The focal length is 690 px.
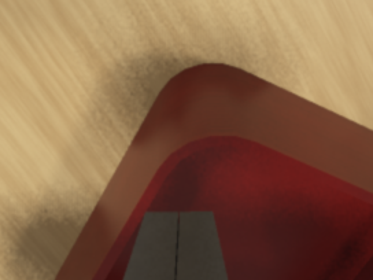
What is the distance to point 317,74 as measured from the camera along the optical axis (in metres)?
0.22

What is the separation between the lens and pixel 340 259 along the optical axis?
0.26 meters

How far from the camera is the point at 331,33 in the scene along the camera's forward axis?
0.21 m

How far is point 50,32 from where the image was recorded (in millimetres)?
212

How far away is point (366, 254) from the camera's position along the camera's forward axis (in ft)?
0.85

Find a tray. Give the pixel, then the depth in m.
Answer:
(280, 238), 0.253 m
